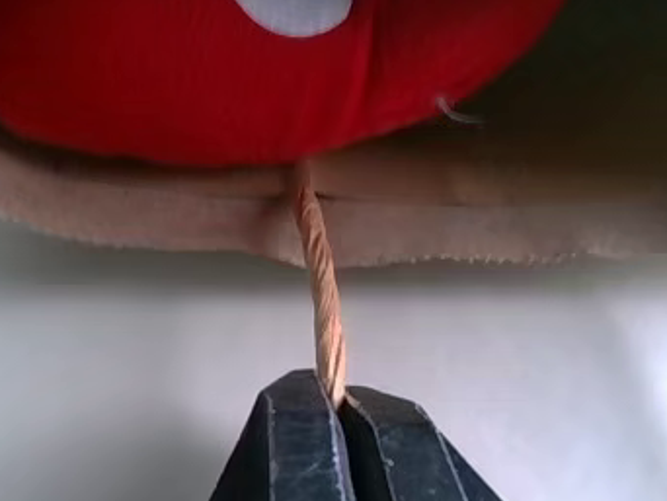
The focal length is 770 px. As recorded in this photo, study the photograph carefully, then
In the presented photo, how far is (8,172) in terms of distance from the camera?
11.0 centimetres

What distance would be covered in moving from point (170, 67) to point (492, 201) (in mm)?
55

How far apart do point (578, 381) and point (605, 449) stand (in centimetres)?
1.2

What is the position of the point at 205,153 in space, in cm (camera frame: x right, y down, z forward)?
(-1.9, -1.4, 11.4)

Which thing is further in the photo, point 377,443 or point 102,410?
point 102,410

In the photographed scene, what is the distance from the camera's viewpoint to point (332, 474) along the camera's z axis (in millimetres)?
68

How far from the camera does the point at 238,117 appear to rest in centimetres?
11.5

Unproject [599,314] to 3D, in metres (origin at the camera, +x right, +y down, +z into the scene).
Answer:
(0.045, 0.011, 0.134)

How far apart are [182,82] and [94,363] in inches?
1.80

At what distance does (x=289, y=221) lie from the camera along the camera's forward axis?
124mm

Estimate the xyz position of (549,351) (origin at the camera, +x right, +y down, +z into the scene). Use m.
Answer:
(0.035, 0.017, 0.130)

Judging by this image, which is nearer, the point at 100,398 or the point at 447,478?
the point at 447,478

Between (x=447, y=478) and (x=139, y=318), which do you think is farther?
(x=139, y=318)

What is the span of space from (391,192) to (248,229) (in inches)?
0.95

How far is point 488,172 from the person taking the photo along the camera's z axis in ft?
0.43

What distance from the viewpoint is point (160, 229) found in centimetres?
11.9

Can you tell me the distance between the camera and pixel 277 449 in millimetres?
70

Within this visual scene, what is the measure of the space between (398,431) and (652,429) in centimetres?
6.5

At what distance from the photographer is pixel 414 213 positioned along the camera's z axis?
12.7cm

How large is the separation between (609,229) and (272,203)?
0.05m

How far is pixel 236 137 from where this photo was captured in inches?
4.52
